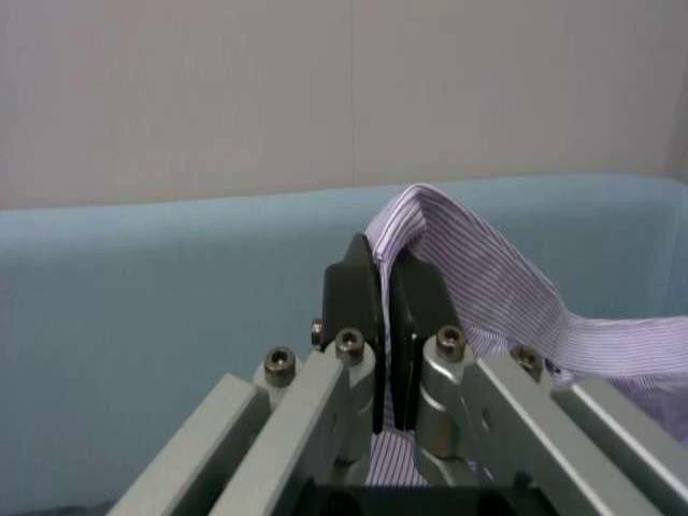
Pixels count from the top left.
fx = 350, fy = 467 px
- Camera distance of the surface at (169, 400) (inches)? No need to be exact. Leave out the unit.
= 23
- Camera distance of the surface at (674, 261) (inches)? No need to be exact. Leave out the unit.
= 25
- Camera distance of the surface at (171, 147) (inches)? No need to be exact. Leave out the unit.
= 23
